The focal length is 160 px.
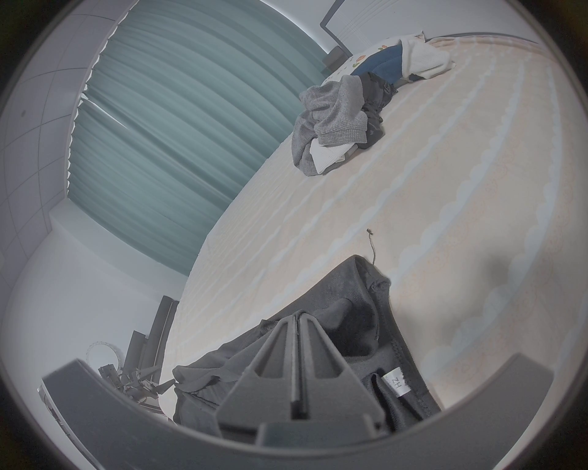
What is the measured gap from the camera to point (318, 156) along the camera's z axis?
307mm

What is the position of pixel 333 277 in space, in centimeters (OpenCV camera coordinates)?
(3.9, 4.3, 15.3)

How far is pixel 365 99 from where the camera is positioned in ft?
0.885

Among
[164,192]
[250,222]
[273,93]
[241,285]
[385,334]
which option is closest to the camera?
[385,334]

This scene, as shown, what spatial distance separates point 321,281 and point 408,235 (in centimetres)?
9.9

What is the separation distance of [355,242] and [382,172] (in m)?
0.112

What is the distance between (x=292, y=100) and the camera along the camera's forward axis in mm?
1131

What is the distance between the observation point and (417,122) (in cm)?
18.2

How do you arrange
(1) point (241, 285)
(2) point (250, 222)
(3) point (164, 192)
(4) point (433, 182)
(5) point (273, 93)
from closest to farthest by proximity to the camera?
(4) point (433, 182), (1) point (241, 285), (2) point (250, 222), (5) point (273, 93), (3) point (164, 192)

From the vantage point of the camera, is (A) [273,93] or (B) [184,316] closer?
(B) [184,316]

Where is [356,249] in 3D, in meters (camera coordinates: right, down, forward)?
(0.072, 0.016, 0.172)

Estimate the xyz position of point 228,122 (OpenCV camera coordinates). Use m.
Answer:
(-0.575, -0.993, 1.165)

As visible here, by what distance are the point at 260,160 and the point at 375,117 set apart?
4.453 feet

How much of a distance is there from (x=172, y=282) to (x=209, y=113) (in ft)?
7.669

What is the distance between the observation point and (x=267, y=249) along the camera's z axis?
0.333m

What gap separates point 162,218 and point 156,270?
92.7 centimetres

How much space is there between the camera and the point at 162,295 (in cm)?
183.1

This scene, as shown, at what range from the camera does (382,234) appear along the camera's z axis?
0.155 meters

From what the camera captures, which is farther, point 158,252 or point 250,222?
point 158,252

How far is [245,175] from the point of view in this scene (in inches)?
58.60

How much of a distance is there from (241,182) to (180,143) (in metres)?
0.733

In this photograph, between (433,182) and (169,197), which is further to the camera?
(169,197)

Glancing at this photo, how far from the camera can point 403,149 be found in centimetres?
18.5
